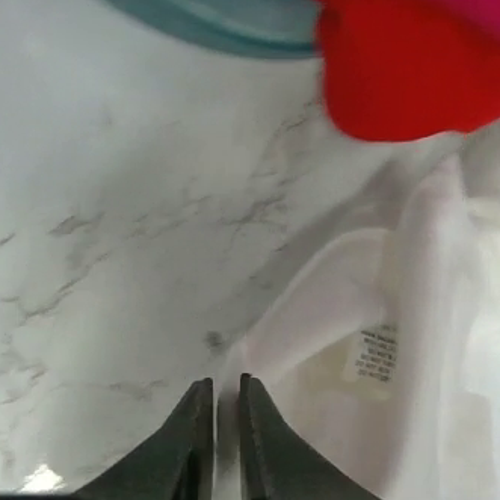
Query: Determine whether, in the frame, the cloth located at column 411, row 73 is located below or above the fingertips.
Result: The cloth located at column 411, row 73 appears above the fingertips in the frame.
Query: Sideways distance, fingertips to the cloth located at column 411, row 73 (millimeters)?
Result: Should be 45 mm to the right.
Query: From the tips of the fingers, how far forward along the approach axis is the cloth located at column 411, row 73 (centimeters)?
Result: That'd be 5.3 cm.
